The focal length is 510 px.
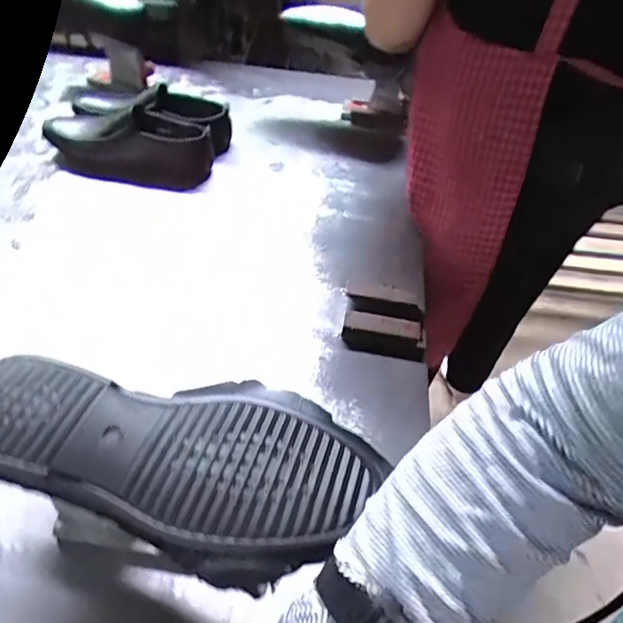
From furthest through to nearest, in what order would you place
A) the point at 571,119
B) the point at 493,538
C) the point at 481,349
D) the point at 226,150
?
the point at 481,349 → the point at 226,150 → the point at 571,119 → the point at 493,538

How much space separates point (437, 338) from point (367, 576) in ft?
2.407

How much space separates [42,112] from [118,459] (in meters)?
0.849

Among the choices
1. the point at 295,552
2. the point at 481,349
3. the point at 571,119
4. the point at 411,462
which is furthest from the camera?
the point at 481,349

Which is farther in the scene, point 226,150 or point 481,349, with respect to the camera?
point 481,349

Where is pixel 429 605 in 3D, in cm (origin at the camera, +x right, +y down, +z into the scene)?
(5.4, 13.5, 23.4)

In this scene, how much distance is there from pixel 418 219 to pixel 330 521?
0.594m

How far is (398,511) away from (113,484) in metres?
0.185

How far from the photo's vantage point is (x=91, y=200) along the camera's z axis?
80.8cm

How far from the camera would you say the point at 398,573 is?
0.239 metres

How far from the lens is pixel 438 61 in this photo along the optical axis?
62.7 centimetres

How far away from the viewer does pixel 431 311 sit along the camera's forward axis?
93.0 centimetres

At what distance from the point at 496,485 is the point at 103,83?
1112 mm

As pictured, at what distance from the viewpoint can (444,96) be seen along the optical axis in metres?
0.664

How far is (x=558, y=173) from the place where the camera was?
78.3 centimetres

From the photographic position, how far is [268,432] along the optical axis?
36.3 centimetres

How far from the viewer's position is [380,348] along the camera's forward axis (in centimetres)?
66.4

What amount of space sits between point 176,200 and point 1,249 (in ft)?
0.900

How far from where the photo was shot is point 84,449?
1.107 feet

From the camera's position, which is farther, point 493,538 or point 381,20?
point 381,20

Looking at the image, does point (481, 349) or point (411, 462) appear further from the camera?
point (481, 349)

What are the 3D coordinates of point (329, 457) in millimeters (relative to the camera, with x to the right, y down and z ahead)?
(13, 103, 362)

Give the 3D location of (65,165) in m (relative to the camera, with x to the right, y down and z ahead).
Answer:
(-0.420, -0.250, 0.868)
